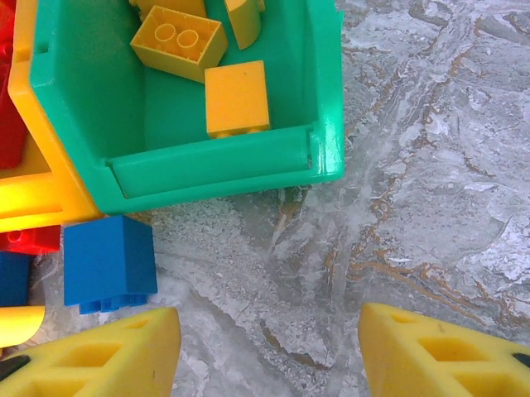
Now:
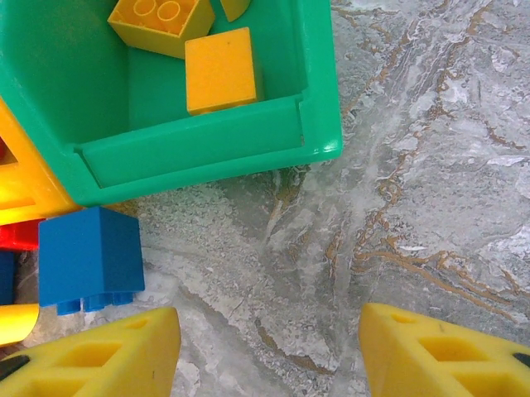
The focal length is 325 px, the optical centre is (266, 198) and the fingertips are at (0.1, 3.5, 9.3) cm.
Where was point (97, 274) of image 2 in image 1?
[120, 277]
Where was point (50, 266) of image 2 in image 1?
[74, 268]
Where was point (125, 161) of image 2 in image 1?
[151, 176]
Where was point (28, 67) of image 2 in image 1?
[71, 89]
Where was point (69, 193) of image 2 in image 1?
[96, 202]
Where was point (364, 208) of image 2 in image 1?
[359, 223]
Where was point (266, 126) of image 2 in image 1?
[279, 151]
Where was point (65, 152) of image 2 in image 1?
[98, 166]
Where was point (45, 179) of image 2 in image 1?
[75, 189]
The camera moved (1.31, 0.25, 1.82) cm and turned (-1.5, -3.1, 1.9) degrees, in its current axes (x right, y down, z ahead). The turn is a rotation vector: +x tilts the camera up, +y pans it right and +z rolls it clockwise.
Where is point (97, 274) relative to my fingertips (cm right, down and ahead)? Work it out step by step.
Match in image 1: (120, 277)
Lens distortion: small
With the camera's turn undone = (120, 277) rotated by (1.5, 3.1, -1.9) degrees = (144, 271)
Shift in x = 144 - 97 = 47 px
Pixels from centre = 144 - 266 = -122 px
Depth = (focal length * move right - pixels from centre * move ahead) / shift = (325 * 1.31 - (-122) * 1.82) / 47 = (425.75 - (-222.04)) / 47 = 647.79 / 47 = 13.8 cm
Right of the camera = (x - centre x) * depth / focal length = (97 - 266) * 13.8 / 325 = -7.2 cm
Down from the camera = (y - centre y) * depth / focal length = (274 - 198) * 13.8 / 325 = 3.2 cm
Offset = (right, down, depth) - fingertips = (-7.2, 3.2, 13.8) - (0.1, 3.5, 9.3) = (-7.3, -0.3, 4.5) cm
Between the fingers? no
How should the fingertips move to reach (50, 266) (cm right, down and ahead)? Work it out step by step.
Match in image 1: (74, 268)
Lens distortion: small
With the camera's turn undone = (74, 268) rotated by (1.5, 3.1, -1.9) degrees = (100, 263)
Shift in x = 100 - 50 = 50 px
Pixels from centre = 100 - 266 = -166 px
Depth = (focal length * move right - pixels from centre * move ahead) / shift = (325 * 1.31 - (-166) * 1.82) / 50 = (425.75 - (-302.12)) / 50 = 727.87 / 50 = 14.6 cm
Right of the camera: about -9.9 cm
Down from the camera: about 3.1 cm
Offset = (right, down, depth) - fingertips = (-9.9, 3.1, 14.6) - (0.1, 3.5, 9.3) = (-10.0, -0.4, 5.3) cm
Between the fingers? no
